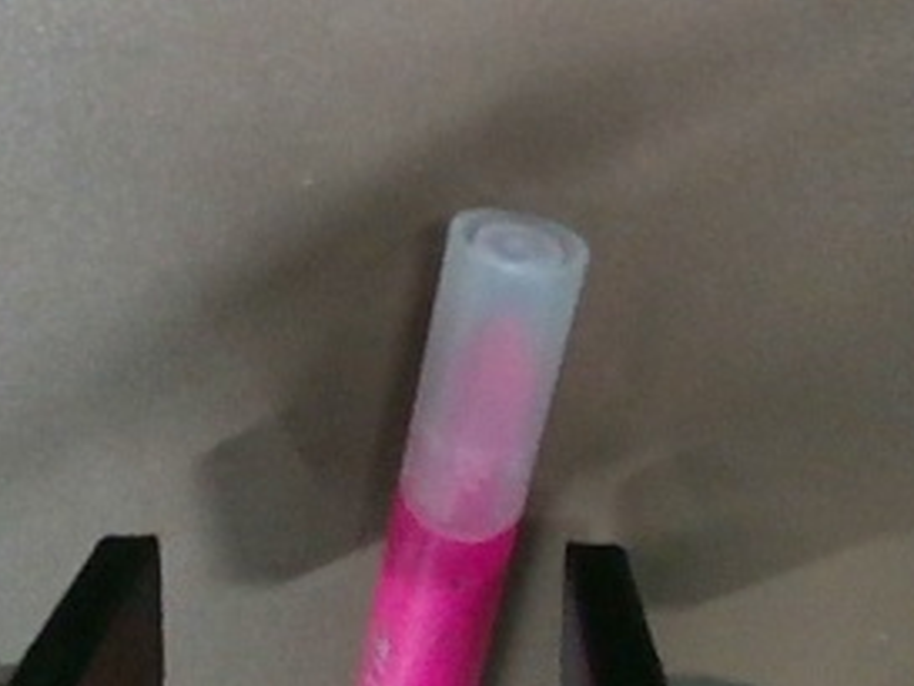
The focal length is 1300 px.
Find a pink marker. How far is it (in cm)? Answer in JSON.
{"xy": [513, 272], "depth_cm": 14.4}
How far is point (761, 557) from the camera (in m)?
0.164
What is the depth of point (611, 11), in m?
0.140
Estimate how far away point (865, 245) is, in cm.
14.7
